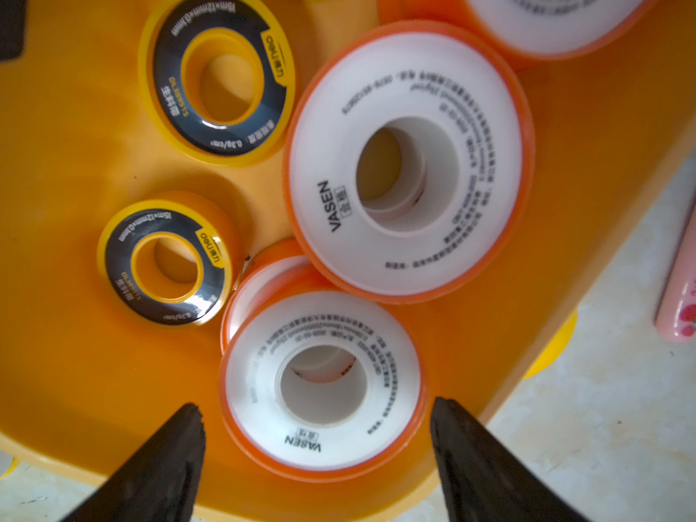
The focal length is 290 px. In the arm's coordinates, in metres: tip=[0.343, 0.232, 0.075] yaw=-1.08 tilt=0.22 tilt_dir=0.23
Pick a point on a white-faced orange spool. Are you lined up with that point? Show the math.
White-faced orange spool: pixel (321, 432)
Spot straight below the gripper: (320, 401)
Gap right in the image ≈ 0.001 m
Gap up in the image ≈ -0.014 m
Image right, in the arm's axes = (cos(yaw), sin(yaw)) = (cos(-1.08), sin(-1.08)) = (0.471, -0.882)
Image up, in the arm's axes = (-sin(yaw), cos(yaw)) = (0.882, 0.471)
Move = gap right × image right + gap up × image up = 0.001 × (0.471, -0.882) + (-0.014) × (0.882, 0.471) = (-0.012, -0.007) m
New position = tip + move = (0.343, 0.232) + (-0.012, -0.007) = (0.331, 0.225) m
Length of the move = √((-0.012)² + (-0.007)²) = 0.014 m
Lined up (within 0.02 m)? 0.014 < 0.02, so yes
